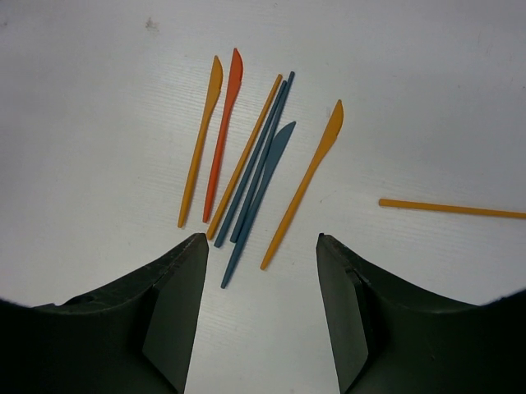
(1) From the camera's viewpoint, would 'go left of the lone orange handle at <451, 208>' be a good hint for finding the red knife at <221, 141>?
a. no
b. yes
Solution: b.
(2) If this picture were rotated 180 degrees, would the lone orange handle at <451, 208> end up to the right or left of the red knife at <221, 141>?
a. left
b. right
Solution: a.
